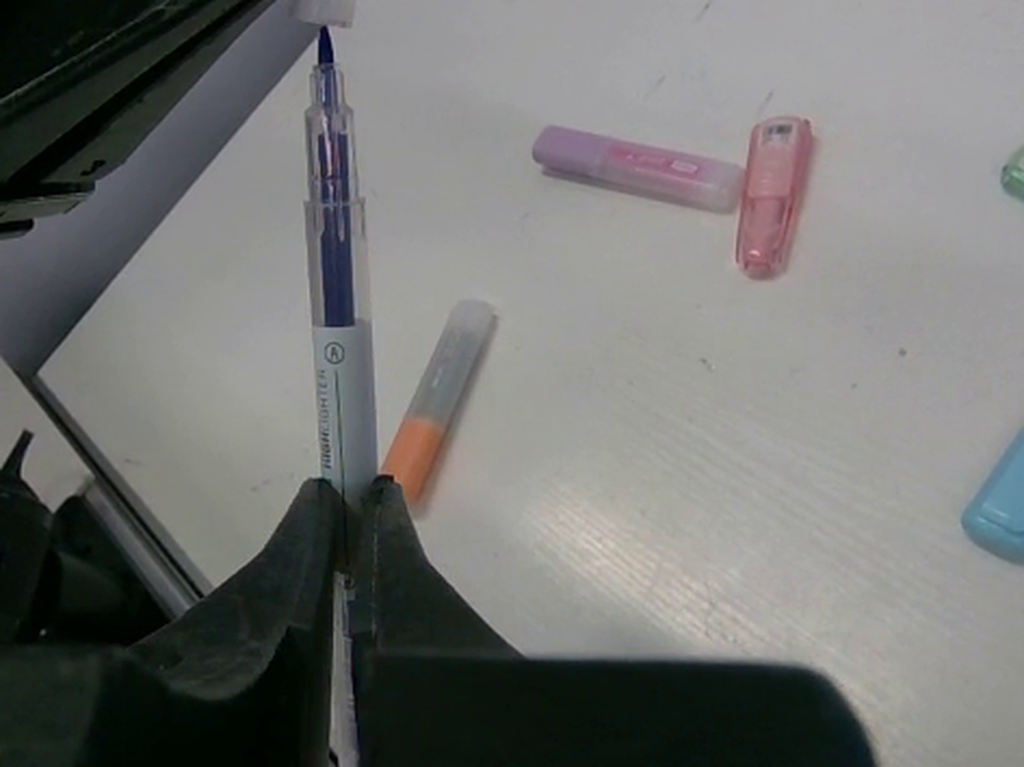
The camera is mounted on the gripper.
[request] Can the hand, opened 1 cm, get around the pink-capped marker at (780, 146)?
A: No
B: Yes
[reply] A
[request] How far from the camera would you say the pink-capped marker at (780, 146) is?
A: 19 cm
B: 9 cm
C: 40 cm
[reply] C
